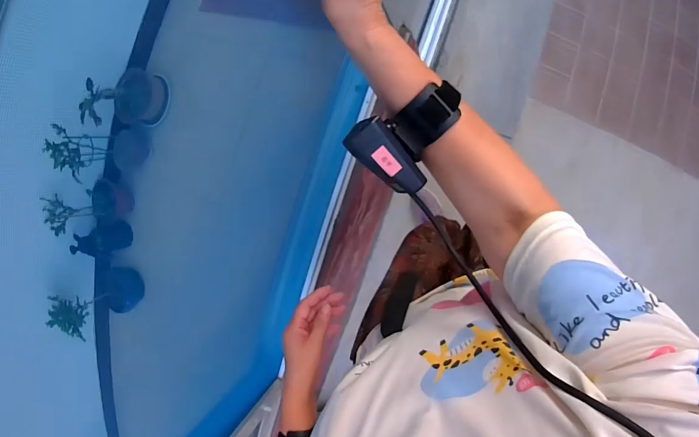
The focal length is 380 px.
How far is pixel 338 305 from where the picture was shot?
0.512m

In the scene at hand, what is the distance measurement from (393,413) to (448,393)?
0.046 meters

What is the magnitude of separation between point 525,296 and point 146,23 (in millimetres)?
1639

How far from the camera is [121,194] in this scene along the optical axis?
144.1 cm

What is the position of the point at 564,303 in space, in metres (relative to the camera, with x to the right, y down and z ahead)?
(0.142, 0.059, 0.217)

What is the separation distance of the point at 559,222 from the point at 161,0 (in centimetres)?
165.6

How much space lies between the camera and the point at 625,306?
189 mm

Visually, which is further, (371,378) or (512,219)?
(371,378)

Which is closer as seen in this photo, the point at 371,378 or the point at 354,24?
the point at 354,24

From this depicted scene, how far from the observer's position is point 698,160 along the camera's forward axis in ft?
3.505

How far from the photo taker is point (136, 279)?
159.1cm

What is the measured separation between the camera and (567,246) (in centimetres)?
24.1

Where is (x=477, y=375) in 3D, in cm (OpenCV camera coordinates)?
(9.1, 11.7, 24.7)

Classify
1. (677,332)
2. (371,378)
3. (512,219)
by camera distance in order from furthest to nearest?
(371,378), (512,219), (677,332)

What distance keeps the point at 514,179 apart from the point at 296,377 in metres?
0.336

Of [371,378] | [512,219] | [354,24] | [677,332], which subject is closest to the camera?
[677,332]

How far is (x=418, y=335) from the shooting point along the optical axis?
339 millimetres

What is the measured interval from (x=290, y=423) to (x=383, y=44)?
1.406ft

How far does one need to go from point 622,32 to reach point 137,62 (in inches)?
78.24

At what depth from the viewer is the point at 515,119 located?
1210mm

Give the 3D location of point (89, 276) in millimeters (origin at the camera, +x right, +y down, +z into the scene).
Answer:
(-1265, 310, 1495)

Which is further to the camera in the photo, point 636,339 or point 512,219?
point 512,219

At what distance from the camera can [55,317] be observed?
122.3cm
